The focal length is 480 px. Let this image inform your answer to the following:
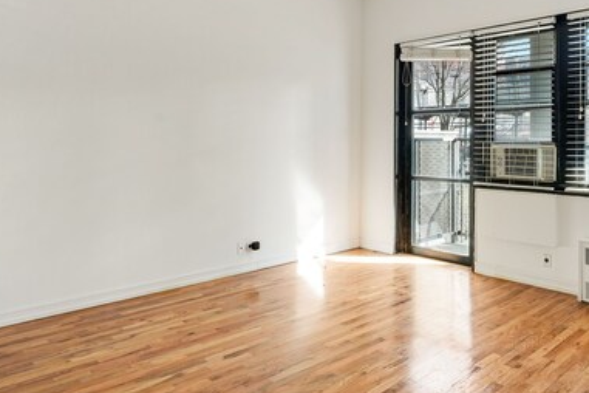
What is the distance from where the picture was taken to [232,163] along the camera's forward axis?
4.55m

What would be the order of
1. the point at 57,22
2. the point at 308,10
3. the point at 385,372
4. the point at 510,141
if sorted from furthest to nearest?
1. the point at 308,10
2. the point at 510,141
3. the point at 57,22
4. the point at 385,372

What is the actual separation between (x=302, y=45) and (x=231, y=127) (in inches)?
49.3

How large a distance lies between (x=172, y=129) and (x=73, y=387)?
7.02 ft

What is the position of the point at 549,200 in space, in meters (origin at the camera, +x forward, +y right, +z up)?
(3.91, 2.16, -0.03)

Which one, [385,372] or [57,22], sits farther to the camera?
[57,22]

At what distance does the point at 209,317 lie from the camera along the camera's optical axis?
359 cm

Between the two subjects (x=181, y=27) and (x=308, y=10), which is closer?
(x=181, y=27)

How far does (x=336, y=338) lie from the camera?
3162 mm

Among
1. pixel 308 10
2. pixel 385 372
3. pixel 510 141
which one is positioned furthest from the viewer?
pixel 308 10

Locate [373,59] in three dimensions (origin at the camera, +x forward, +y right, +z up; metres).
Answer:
(5.45, 0.93, 1.61)

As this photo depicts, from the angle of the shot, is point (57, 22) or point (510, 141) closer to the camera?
point (57, 22)

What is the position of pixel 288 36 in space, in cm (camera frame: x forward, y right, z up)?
(484, -6, 165)

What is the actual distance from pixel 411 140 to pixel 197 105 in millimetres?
2400

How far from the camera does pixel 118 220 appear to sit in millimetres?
3939

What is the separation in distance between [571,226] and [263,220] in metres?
2.78

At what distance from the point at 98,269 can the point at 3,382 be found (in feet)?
3.95

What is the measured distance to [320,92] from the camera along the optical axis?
5.18 m

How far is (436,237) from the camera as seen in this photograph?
5174mm

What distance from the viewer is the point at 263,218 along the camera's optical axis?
4.83 m

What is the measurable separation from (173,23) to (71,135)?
1.24 m

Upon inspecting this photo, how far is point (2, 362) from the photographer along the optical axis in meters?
3.00

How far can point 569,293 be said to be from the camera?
3886 mm
